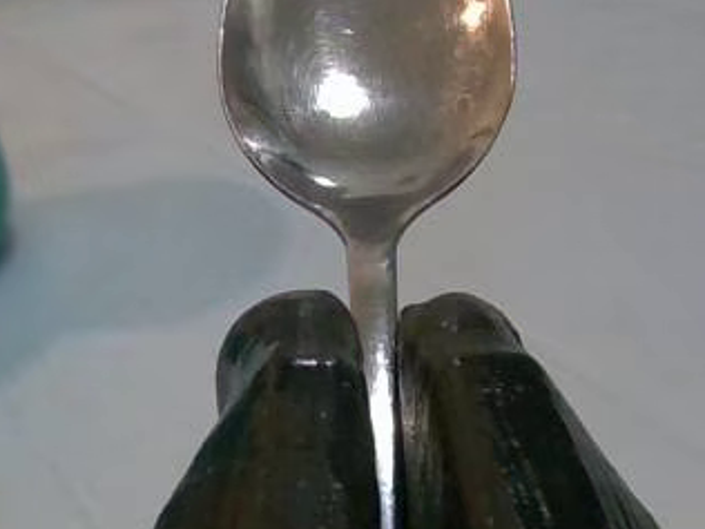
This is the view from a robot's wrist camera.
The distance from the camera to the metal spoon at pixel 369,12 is 5 inches.
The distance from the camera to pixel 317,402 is 3 inches.
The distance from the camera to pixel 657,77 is 14 inches.
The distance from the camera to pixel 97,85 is 15 inches.
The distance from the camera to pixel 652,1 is 16 inches.
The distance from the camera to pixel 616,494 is 3 inches.
